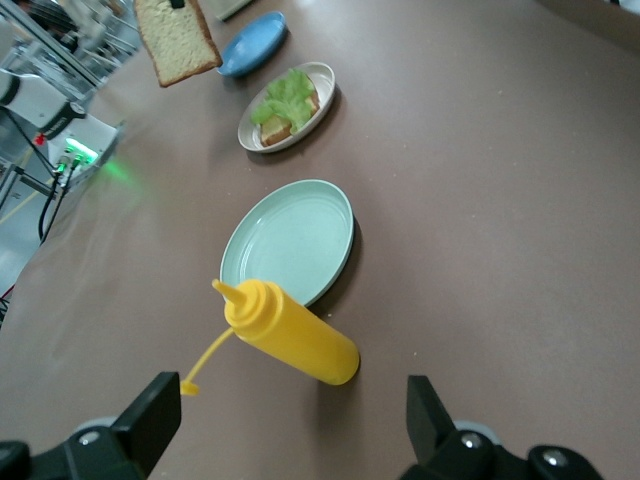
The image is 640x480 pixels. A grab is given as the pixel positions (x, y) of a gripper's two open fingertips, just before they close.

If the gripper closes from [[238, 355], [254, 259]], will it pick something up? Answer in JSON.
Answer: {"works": true}

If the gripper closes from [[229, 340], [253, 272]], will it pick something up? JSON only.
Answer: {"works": true}

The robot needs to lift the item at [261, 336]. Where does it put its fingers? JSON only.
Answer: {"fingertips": [[247, 345], [252, 265]]}

